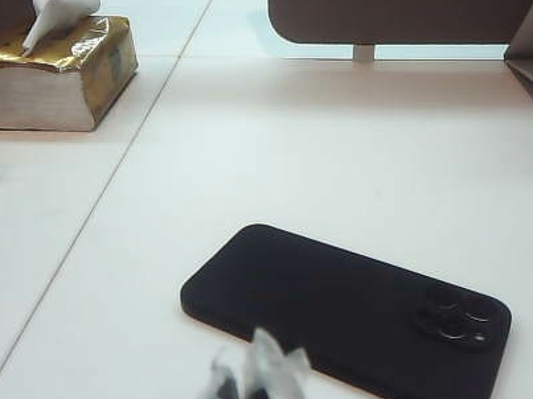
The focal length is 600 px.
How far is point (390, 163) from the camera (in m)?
0.458
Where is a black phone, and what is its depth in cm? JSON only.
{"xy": [408, 336], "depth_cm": 29.2}
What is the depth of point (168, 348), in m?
0.299
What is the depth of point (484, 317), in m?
0.300
